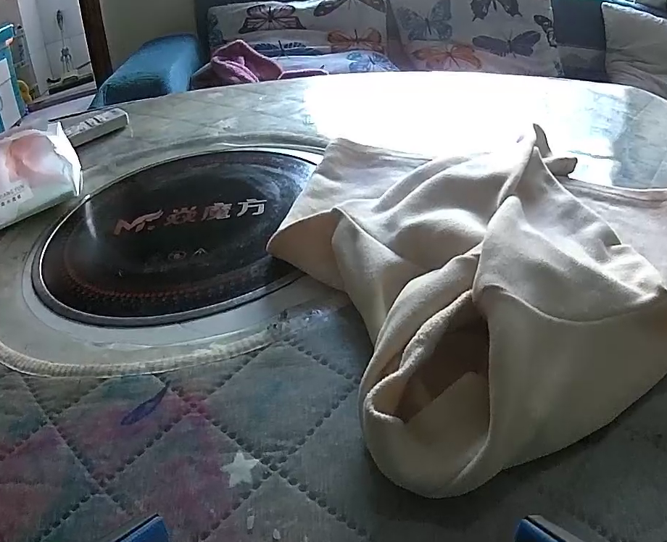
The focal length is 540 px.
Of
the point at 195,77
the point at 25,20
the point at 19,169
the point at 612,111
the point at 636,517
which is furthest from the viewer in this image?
the point at 25,20

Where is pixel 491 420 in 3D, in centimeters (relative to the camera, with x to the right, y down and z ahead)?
(5.6, 5.2, 18.2)

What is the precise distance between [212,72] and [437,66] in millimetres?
778

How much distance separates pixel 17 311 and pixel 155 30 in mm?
1922

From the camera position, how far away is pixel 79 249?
14.60 inches

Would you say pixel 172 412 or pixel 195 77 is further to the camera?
pixel 195 77

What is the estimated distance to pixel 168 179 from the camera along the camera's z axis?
45.0 centimetres

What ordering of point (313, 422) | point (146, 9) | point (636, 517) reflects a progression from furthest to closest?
1. point (146, 9)
2. point (313, 422)
3. point (636, 517)

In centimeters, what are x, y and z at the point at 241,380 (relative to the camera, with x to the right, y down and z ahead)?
(-4.4, 5.1, 25.2)

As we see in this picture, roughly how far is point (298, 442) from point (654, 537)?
15.7 cm

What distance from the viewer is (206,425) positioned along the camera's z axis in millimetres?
231

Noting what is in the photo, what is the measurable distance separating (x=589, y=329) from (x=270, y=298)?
17.1 centimetres

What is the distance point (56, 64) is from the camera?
3.756 m

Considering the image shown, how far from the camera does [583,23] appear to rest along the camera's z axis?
1892 mm

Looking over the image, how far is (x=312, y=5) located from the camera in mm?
1745

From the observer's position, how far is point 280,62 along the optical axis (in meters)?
1.665

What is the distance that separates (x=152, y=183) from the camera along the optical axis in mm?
448

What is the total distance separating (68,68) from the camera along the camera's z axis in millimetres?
3783

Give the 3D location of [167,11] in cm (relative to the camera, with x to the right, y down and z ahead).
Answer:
(-62.7, -103.7, 186.8)

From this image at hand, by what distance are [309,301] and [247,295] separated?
3.7cm

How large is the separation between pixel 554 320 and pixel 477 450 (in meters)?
0.069

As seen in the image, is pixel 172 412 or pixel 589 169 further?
pixel 589 169

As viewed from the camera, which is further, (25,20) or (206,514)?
(25,20)
